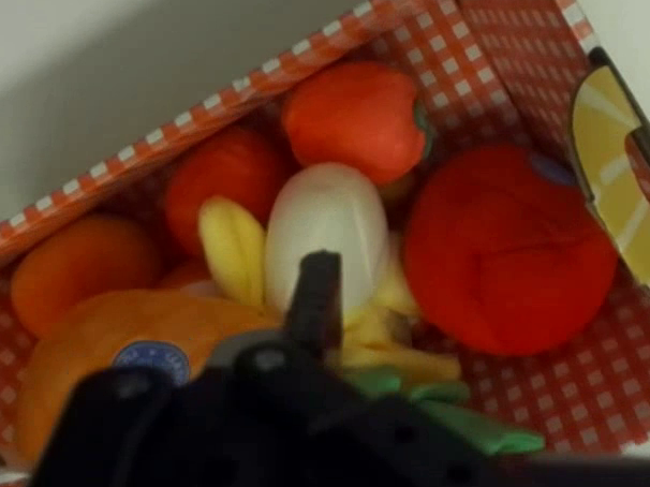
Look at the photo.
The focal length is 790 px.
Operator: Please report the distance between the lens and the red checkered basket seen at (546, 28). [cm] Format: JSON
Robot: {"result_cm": 25}
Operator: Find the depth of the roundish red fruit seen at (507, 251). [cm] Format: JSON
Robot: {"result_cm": 28}
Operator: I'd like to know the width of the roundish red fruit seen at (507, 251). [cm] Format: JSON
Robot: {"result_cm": 8}
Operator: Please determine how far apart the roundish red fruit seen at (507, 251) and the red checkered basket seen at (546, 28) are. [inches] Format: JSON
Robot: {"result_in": 3}
